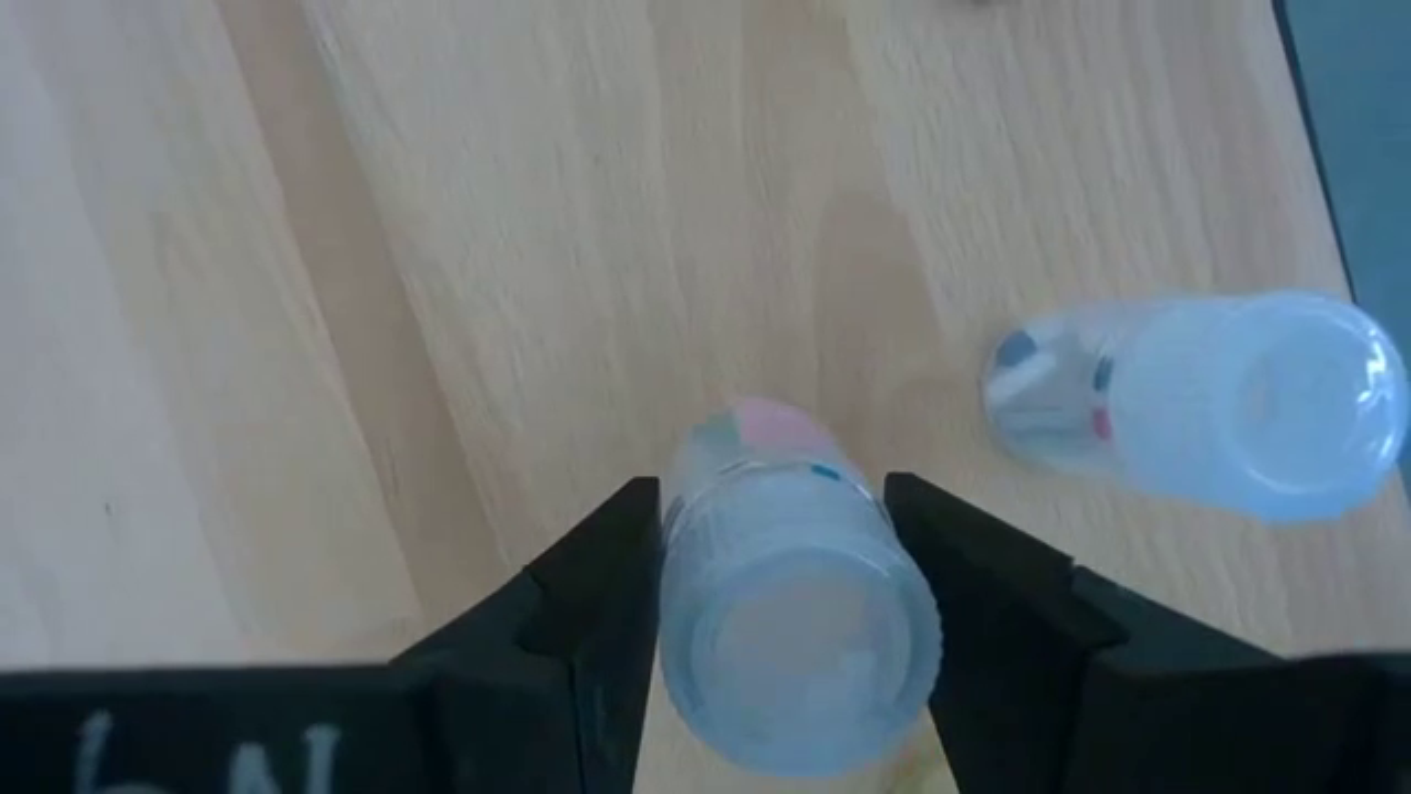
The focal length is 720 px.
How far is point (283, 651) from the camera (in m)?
0.192
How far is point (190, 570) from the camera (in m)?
0.189
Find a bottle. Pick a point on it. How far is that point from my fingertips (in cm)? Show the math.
Where the fingertips would meet: pixel (766, 514), depth: about 10.9 cm
Bottle: pixel (801, 620), depth: about 7.7 cm
Forward = object depth - fingertip depth = 7.7 - 10.9 = -3.2 cm
Right of the fingertips: about 0.1 cm
Down from the fingertips: about 0.6 cm
Total distance = sqrt(forward^2 + right^2 + down^2) = sqrt((-3.2)^2 + 0.1^2 + 0.6^2) = 3.3 cm
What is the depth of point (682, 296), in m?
0.150
